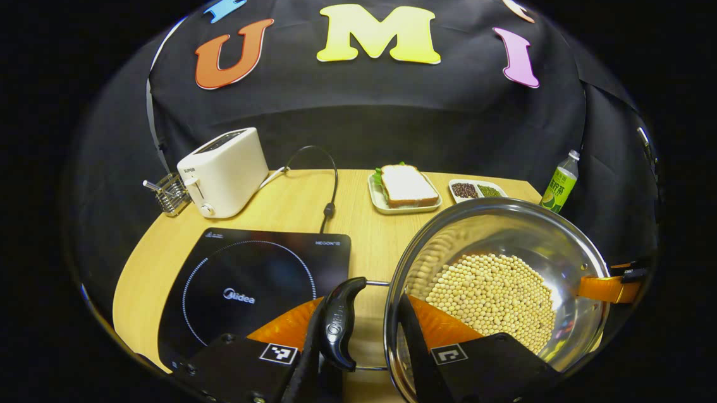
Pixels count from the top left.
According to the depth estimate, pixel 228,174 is 13 inches from the camera.
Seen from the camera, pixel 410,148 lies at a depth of 22 inches.
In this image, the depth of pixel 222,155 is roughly 12 inches.
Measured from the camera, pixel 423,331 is 3 inches away.
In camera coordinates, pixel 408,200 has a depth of 14 inches.
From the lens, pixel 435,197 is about 15 inches away.
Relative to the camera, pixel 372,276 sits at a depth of 11 inches.
